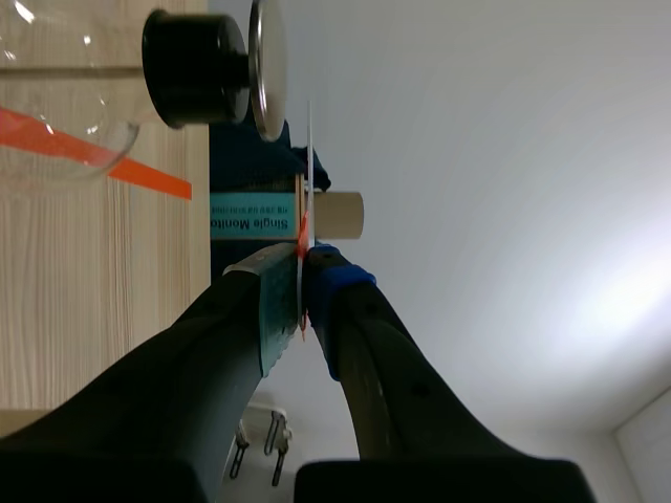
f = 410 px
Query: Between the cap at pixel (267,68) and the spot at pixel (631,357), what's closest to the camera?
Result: The cap at pixel (267,68).
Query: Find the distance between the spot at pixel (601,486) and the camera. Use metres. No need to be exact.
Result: Roughly 2.1 meters.
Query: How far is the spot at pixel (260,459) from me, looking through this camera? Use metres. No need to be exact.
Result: Roughly 2.4 meters.
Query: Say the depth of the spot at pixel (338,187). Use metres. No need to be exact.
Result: Roughly 1.1 meters.
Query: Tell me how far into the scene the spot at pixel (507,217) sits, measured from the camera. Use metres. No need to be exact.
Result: Roughly 1.2 meters.
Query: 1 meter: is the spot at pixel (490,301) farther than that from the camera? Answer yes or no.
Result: Yes.
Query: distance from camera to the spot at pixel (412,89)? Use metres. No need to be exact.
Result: Roughly 1.0 meters.
